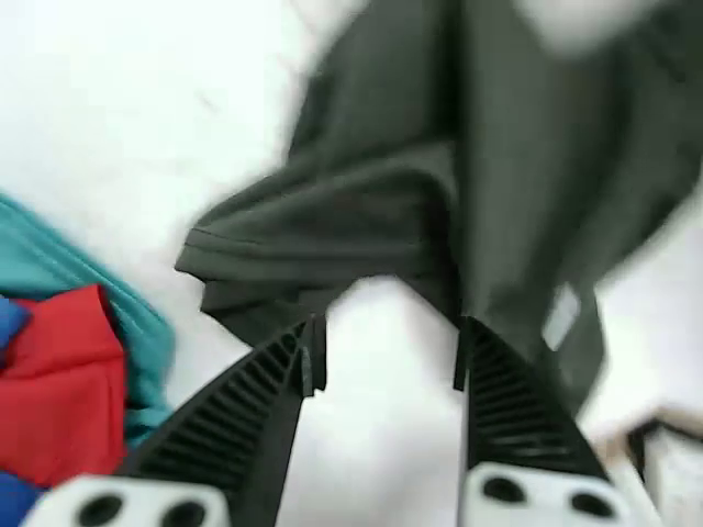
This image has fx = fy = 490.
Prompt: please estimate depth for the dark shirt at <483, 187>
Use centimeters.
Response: 19.8 centimeters

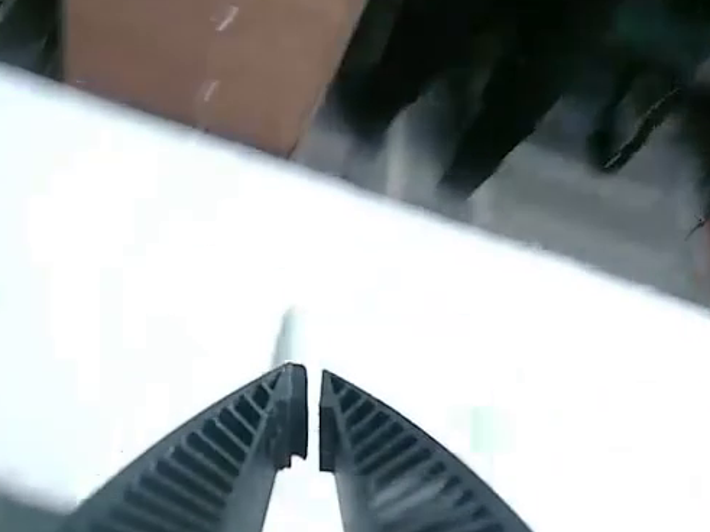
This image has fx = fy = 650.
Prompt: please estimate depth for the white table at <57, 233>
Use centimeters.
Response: 41.8 centimeters

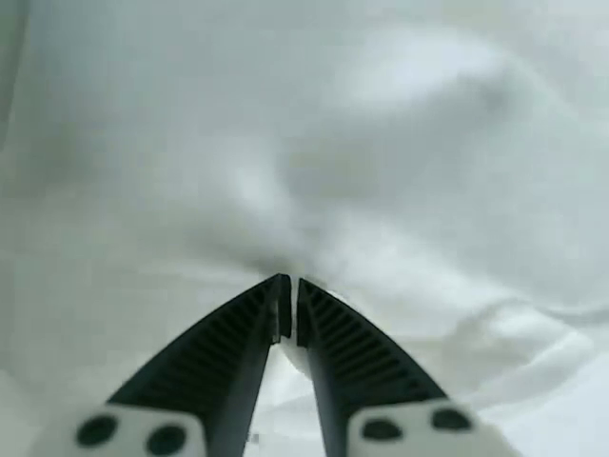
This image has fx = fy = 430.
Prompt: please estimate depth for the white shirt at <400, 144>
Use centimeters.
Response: 12.3 centimeters

